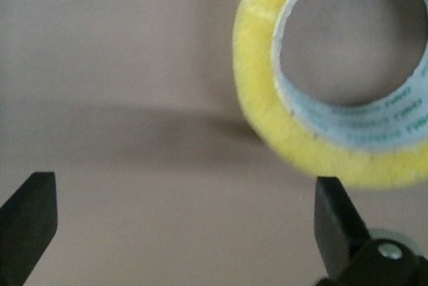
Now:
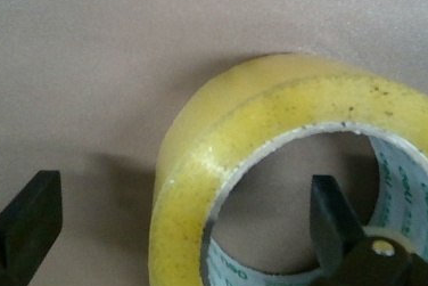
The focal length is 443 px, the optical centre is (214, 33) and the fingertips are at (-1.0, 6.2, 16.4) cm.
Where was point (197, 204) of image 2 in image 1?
[267, 17]
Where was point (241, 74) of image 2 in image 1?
out of view
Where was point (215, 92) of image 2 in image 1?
out of view
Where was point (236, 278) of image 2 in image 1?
[306, 101]
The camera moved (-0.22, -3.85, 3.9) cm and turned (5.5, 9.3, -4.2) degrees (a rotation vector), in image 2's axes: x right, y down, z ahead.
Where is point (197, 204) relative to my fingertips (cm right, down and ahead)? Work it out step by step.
Same point in image 1: (267, 17)
Lens distortion: small
Without the rotation = (267, 17) rotated by (-5.5, -9.3, 4.2) degrees = (194, 61)
Disparity in y = 61 - 204 = -143 px
Pixels from centre = 61 - 33 = 28 px
Depth = (focal length * move down - pixels from centre * move ahead) / disparity = (443 * (-3.85) - 28 * 3.9) / (-143) = (-1705.55 - 109.2) / (-143) = -1814.75 / (-143) = 12.7 cm
Right of the camera = (x - centre x) * depth / focal length = (197 - 214) * 12.7 / 443 = -0.5 cm
Down from the camera = (y - centre y) * depth / focal length = (204 - 33) * 12.7 / 443 = 4.9 cm
Offset = (right, down, depth) - fingertips = (-0.5, 4.9, 12.7) - (-1.0, 6.2, 16.4) = (0.5, -1.3, -3.7) cm
Would closing now pinch that exact spot? maybe
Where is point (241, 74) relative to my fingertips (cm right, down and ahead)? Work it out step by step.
Same point in image 1: out of view, so can't triangulate
Depth ~ 15.4 cm
Right of the camera = (x - centre x) * depth / focal length = (241 - 214) * 15.4 / 443 = 0.9 cm
Down from the camera = (y - centre y) * depth / focal length = (74 - 33) * 15.4 / 443 = 1.4 cm
Offset = (right, down, depth) - fingertips = (0.9, 1.4, 15.4) - (-1.0, 6.2, 16.4) = (1.9, -4.8, -1.0) cm
Would closing now pinch that exact spot? no
